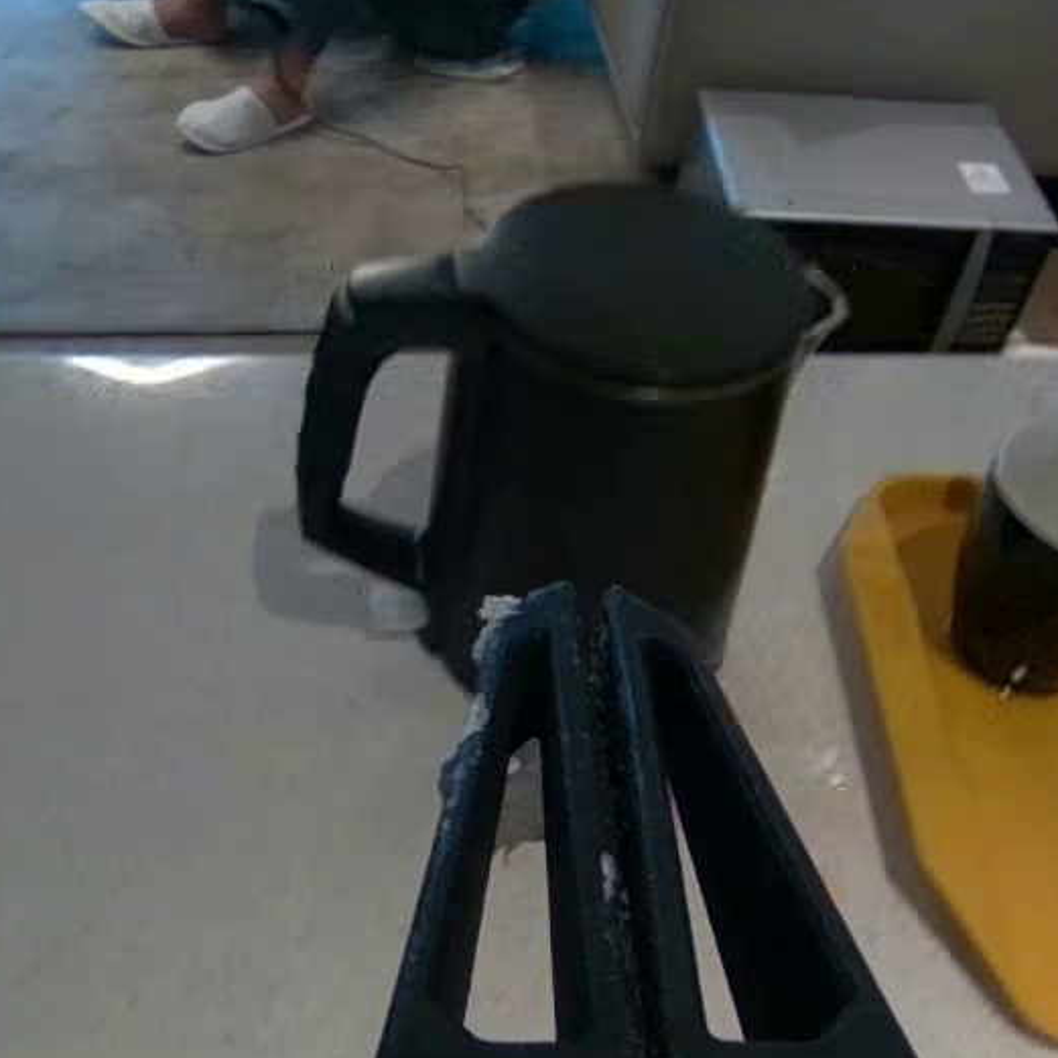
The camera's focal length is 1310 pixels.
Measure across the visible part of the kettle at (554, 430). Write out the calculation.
Actual span: about 17.5 cm
Endpoints: (318, 344), (758, 505)
Span in the image = sqrt((758 - 318)^2 + (505 - 344)^2) = 469 px
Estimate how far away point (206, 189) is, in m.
2.200
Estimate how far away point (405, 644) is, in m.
0.589
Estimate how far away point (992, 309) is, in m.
1.919
